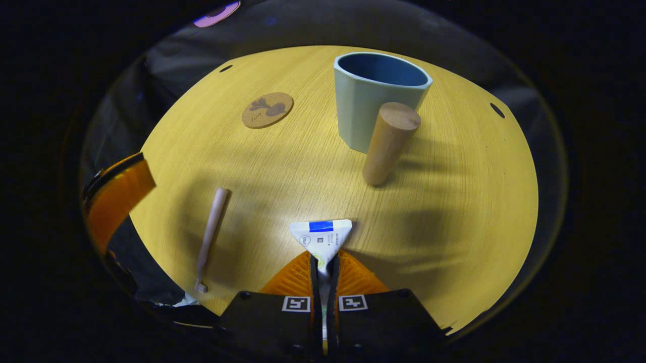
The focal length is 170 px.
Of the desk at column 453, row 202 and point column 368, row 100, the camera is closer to point column 368, row 100.
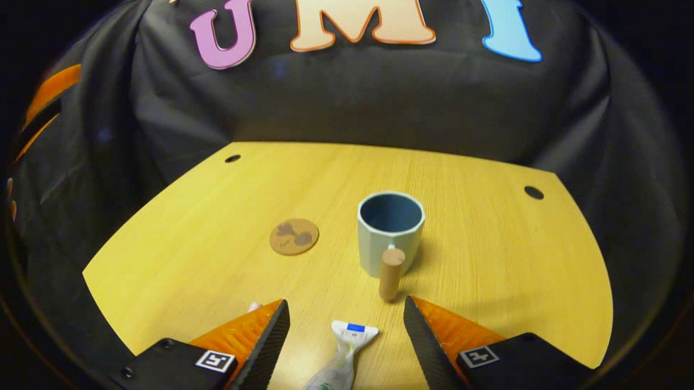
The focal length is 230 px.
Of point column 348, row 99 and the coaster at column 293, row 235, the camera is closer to the coaster at column 293, row 235.
